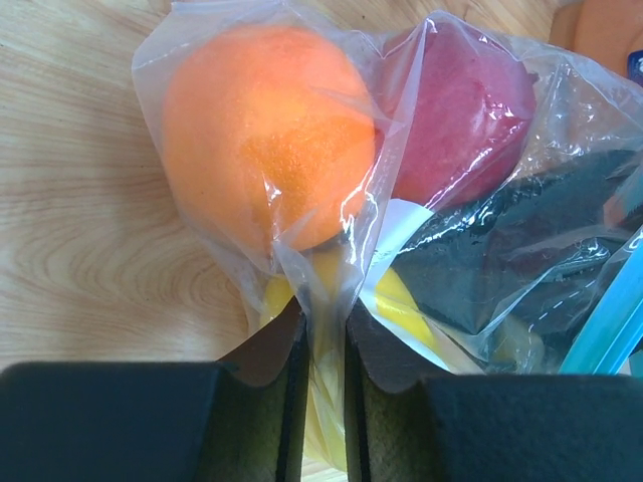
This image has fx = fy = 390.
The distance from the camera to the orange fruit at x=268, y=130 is 0.118 meters.
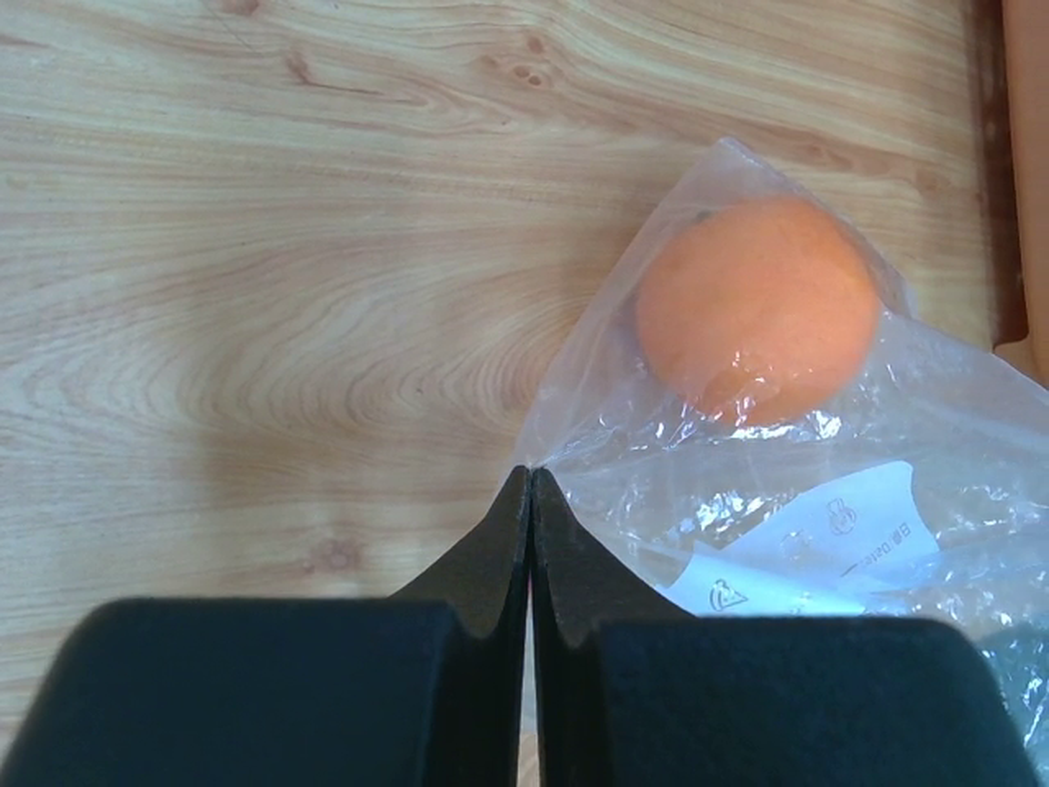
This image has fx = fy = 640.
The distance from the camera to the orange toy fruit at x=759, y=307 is 0.192 meters.
